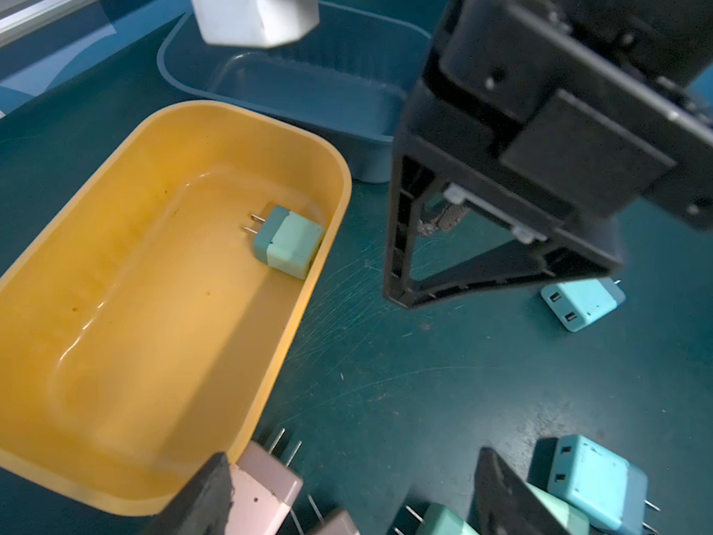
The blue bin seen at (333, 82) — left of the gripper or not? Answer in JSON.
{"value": true}

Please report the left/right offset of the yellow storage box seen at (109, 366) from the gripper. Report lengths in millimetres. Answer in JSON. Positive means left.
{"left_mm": 159}

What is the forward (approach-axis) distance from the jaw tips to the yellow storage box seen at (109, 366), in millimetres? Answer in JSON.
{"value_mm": 107}

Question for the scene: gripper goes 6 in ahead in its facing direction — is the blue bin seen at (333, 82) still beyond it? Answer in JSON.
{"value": true}

